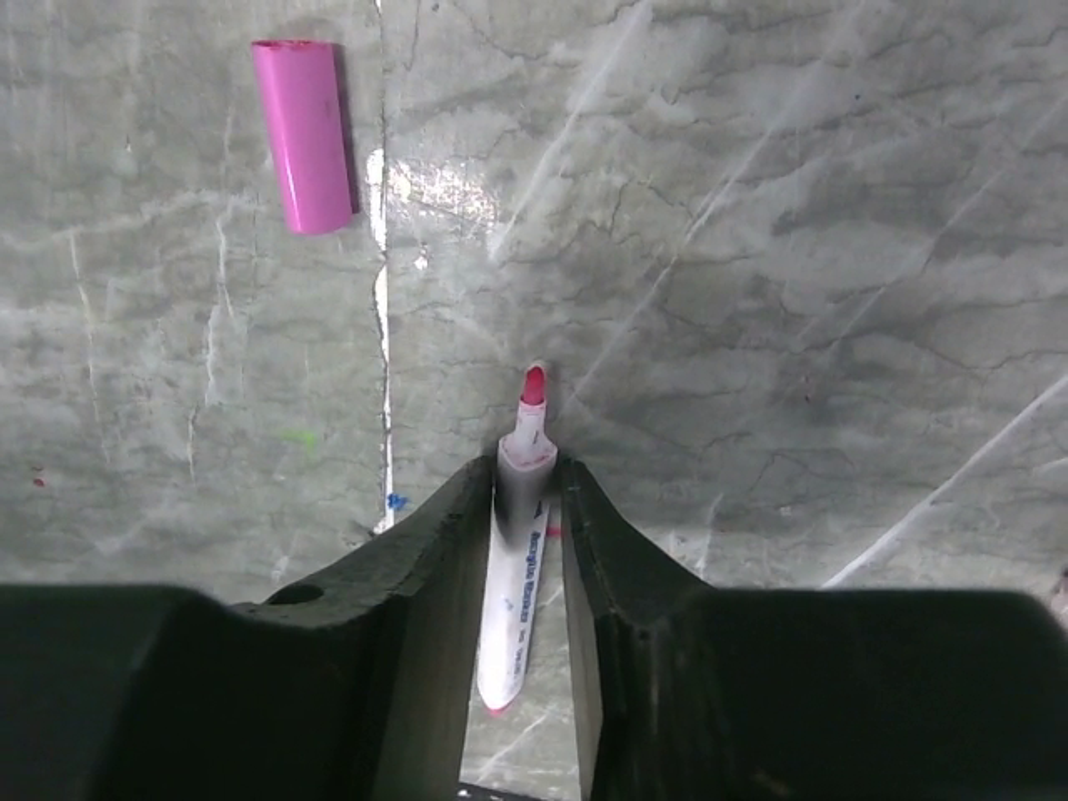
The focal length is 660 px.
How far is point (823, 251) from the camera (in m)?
0.116
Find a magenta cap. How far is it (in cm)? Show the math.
Location: (294, 67)
Edges: (271, 140), (341, 130)
Size in pixels = √((341 - 271)² + (140 - 130)²) = 71 px
Actual size ≈ 1.2 cm
Distance from the camera = focal length × actual size / size in pixels = 660 × 1.2 / 71 = 11.2 cm
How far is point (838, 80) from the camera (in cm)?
10.2
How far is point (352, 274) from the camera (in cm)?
13.0
